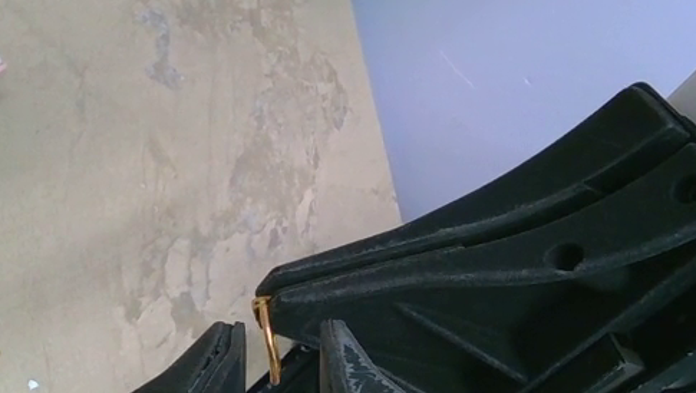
**Estimate the distance from the camera to the spot at x=352, y=188.**
67.7 centimetres.

**Can you tell if the spot at x=604, y=363 is closer to the camera than the spot at x=203, y=235? (yes/no)**
Yes.

**Give an estimate of the distance between the spot at x=604, y=363 and the spot at x=475, y=55.**
59.2 centimetres.

**Looking at this photo, is the spot at x=548, y=124 or the spot at x=157, y=225 farther from where the picture was taken?**
The spot at x=548, y=124.

**Report the point-to-point distance between the spot at x=548, y=124 and the spot at x=203, y=235.**
43.0 centimetres.

**At what distance from the camera does the spot at x=475, y=55 appear?**
72.0 centimetres.

